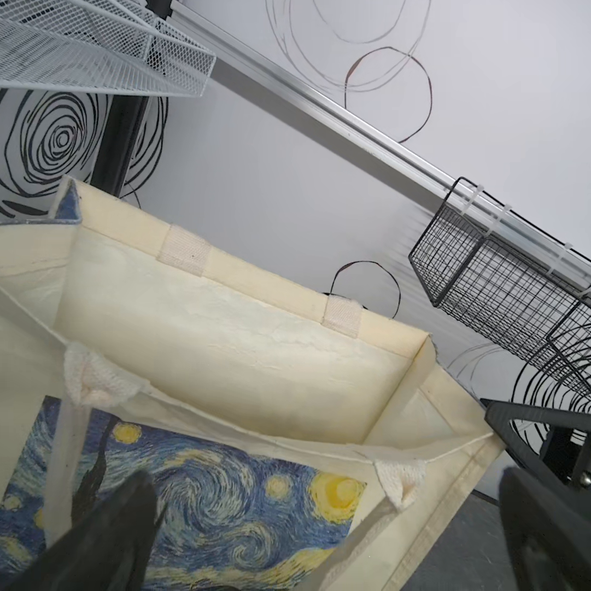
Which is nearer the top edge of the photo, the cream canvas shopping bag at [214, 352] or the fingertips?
The cream canvas shopping bag at [214, 352] is closer to the top edge than the fingertips.
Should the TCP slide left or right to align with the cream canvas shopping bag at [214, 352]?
My answer: left.
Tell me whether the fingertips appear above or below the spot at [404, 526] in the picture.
The fingertips appear above the spot at [404, 526] in the picture.
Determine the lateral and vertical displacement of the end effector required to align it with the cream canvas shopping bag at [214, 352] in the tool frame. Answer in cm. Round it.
The gripper should go 10 centimeters left and 12 centimeters down.
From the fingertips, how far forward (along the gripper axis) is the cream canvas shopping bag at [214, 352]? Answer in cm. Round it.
20 centimeters or so.
